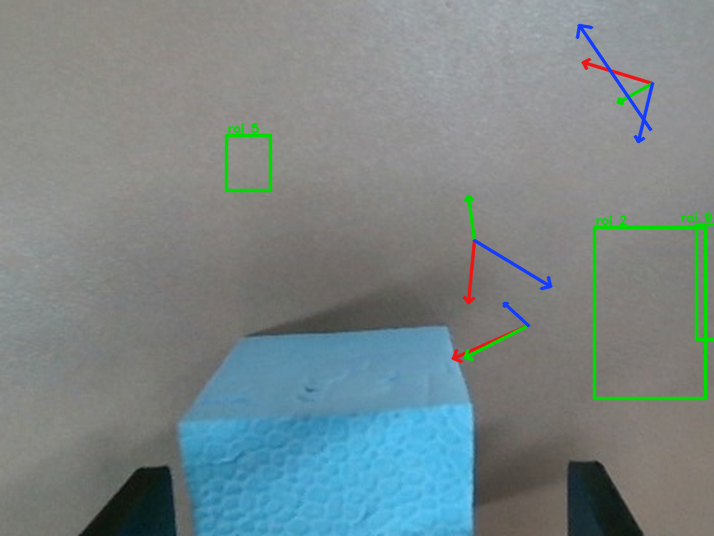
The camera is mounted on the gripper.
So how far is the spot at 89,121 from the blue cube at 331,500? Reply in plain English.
The estimated distance from the blue cube at 331,500 to the spot at 89,121 is 12.0 cm.
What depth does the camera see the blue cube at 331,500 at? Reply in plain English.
As far as I can tell, the blue cube at 331,500 is 14.1 cm from the camera.
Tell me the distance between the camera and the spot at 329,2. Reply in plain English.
Looking through the camera, the spot at 329,2 is about 17.9 cm away.
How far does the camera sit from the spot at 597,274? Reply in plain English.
From the lens, the spot at 597,274 is about 18.9 cm away.
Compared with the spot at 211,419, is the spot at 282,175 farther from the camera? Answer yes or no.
yes
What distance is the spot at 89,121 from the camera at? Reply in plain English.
Seen from the camera, the spot at 89,121 lies at a depth of 18.7 cm.
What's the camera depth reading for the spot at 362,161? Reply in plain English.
The distance between the lens and the spot at 362,161 is 18.6 cm.
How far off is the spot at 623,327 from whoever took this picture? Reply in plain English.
The distance between the lens and the spot at 623,327 is 19.1 cm.
